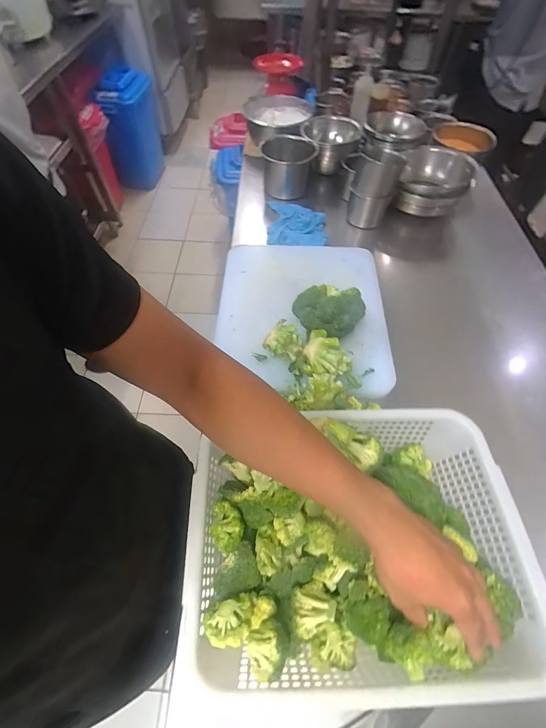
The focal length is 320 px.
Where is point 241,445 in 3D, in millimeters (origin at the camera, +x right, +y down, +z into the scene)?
(-32, 83, 331)

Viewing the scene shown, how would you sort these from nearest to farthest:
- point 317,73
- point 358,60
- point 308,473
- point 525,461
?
point 308,473
point 525,461
point 358,60
point 317,73

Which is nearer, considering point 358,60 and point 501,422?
point 501,422

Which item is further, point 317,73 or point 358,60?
point 317,73

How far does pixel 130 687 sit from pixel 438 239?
1.154 m

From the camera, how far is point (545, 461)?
0.742m

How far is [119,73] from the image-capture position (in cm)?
207.4

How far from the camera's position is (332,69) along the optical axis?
5.766ft

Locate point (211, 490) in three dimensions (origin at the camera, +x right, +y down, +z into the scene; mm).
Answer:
(-81, 167, 426)

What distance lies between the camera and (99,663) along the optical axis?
318mm

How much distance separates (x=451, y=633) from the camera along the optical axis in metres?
0.327

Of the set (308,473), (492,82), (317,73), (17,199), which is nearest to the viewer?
(17,199)

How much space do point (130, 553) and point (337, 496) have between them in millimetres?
199

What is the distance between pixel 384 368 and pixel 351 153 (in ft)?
2.230

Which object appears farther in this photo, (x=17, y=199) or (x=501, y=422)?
(x=501, y=422)

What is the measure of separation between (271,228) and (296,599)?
77.4 centimetres

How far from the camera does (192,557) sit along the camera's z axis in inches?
14.43

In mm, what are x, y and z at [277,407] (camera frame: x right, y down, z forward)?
(5, 44, 326)

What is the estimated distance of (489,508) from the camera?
42.1cm

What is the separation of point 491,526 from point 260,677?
0.326 m

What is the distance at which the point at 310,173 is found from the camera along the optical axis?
3.391 ft

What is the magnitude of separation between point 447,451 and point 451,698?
0.274m

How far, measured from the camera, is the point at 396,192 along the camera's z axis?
0.833m
